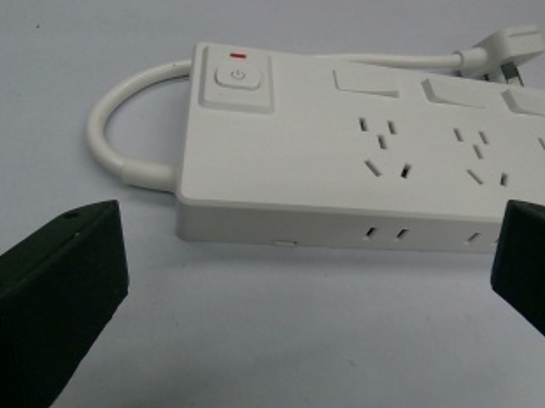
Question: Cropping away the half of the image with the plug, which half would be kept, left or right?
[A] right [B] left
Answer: [B] left

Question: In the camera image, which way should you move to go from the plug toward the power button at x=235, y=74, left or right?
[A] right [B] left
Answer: [B] left

